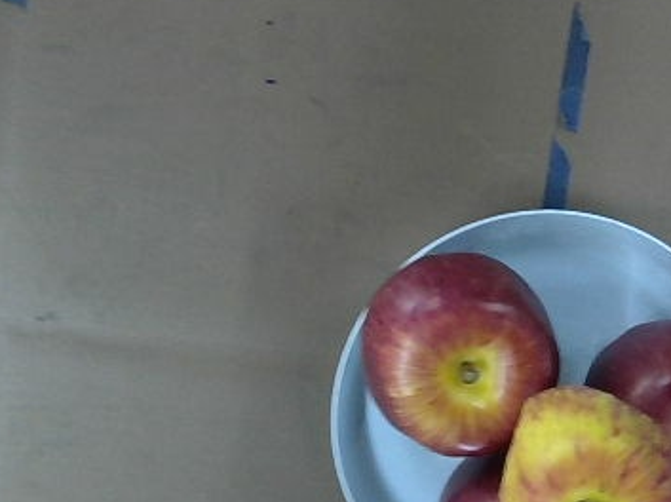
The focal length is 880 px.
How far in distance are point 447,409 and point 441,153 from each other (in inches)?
4.54

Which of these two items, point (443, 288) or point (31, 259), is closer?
point (443, 288)

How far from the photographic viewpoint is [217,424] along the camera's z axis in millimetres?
392

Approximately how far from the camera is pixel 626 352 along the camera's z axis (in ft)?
1.09

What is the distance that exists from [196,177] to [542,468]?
0.20 metres

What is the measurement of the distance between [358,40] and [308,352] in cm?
13.4

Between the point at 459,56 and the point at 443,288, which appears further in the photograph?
the point at 459,56

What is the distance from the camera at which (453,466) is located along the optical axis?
0.38 metres

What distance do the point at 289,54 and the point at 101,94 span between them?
0.262 ft

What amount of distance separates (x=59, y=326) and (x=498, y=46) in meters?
0.22

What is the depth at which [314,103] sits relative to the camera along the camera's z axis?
14.74 inches

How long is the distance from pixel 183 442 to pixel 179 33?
175mm

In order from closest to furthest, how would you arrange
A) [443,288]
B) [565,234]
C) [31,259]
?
[443,288] → [565,234] → [31,259]

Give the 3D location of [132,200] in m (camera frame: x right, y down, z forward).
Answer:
(-0.085, -0.021, 0.382)

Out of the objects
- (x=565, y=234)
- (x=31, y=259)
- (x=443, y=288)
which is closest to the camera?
(x=443, y=288)

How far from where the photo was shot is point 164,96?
37.7 centimetres

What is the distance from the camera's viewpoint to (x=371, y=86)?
37.2 cm

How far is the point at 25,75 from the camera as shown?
37.8 cm

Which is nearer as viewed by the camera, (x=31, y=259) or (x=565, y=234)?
(x=565, y=234)

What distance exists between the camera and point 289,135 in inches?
14.82

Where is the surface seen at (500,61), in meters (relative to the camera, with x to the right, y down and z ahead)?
(0.069, -0.079, 0.369)

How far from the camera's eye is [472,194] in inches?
14.77

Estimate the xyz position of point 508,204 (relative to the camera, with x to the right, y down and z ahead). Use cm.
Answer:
(7.4, -2.0, 37.5)
